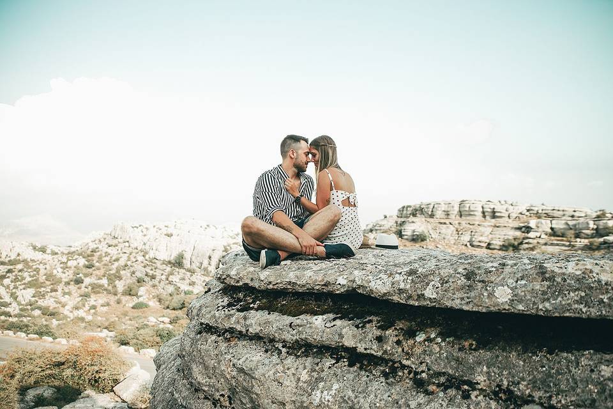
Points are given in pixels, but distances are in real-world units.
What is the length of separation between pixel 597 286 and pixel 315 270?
3.18m

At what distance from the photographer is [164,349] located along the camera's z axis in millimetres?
7691

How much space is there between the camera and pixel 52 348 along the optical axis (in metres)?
16.7

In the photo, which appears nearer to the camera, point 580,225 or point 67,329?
point 67,329

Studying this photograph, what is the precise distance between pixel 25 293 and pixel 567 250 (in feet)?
163

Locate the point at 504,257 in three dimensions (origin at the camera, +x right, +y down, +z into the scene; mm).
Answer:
(2366, 629, 4215)

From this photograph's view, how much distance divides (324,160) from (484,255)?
9.67 feet

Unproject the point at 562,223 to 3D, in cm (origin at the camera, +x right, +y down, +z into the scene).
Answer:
(2860, 218, 3950)

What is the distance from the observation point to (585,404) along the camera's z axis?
2.83m

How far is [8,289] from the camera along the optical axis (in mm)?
30641

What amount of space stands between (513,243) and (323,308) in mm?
40358

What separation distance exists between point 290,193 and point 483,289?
3405 millimetres

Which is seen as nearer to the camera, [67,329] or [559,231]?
[67,329]

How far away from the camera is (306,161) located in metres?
6.26

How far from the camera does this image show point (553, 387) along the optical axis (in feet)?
9.85

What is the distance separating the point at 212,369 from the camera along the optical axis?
17.0ft

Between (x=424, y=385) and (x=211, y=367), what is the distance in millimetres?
3106

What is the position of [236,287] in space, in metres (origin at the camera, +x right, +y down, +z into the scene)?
(-1.24, 1.47, 6.24)

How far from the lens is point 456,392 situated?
3381mm

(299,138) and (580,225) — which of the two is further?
(580,225)

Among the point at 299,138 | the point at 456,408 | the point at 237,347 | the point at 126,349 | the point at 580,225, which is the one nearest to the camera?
the point at 456,408

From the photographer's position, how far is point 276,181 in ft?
19.6

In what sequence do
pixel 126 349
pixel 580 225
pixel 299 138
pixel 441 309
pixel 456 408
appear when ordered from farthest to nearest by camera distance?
pixel 580 225
pixel 126 349
pixel 299 138
pixel 441 309
pixel 456 408
